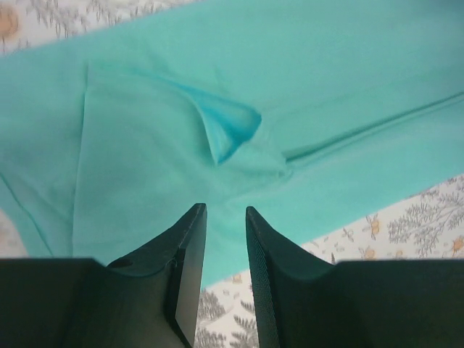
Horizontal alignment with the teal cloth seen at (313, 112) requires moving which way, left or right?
right
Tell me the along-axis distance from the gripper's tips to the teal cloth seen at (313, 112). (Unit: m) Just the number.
0.133
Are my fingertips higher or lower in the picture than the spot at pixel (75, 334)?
higher
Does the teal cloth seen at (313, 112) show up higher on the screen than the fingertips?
yes
